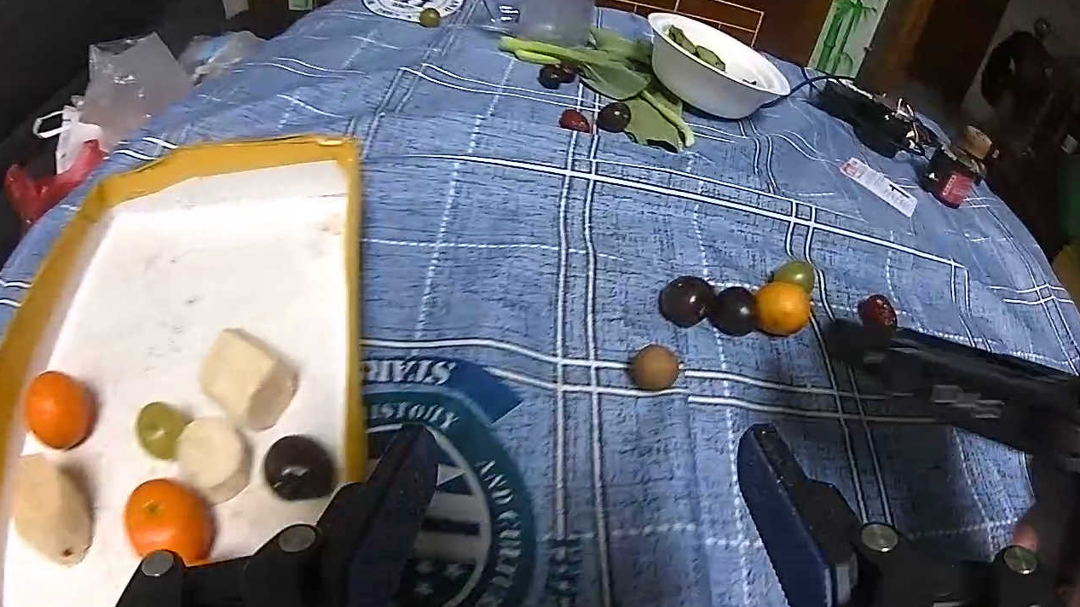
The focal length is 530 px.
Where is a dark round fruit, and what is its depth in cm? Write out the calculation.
Pixel: (687, 300)
Edges: (665, 316), (709, 284)
Span in pixels = √((709 − 665)² + (316 − 284)²) = 54 px
Physical span ≈ 2.9 cm
Distance = focal length × physical span / span in pixels = 530 × 2.9 / 54 = 28.5 cm
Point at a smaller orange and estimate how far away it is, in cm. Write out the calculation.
Pixel: (782, 304)
Edges: (783, 282), (783, 336)
Span in pixels = 336 − 282 = 54 px
Physical span ≈ 2.9 cm
Distance = focal length × physical span / span in pixels = 530 × 2.9 / 54 = 28.5 cm
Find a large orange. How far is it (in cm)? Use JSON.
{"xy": [166, 516], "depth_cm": 12.4}
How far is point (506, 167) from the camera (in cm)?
32.7
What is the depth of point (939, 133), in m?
0.631
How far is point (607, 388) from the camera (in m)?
0.238
